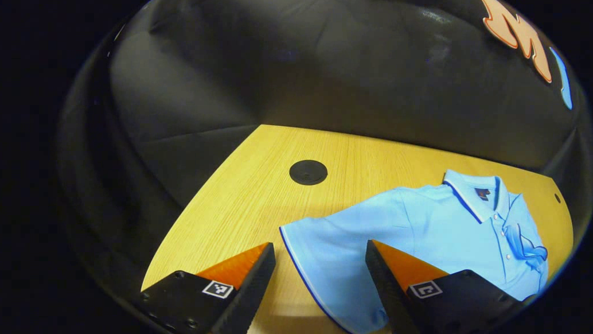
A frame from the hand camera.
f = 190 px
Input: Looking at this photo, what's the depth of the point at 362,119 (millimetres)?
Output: 299
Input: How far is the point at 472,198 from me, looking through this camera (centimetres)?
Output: 15.8
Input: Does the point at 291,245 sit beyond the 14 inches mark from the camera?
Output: Nope
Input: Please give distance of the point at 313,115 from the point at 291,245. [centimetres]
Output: 25.9
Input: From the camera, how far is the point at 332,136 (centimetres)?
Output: 29.7
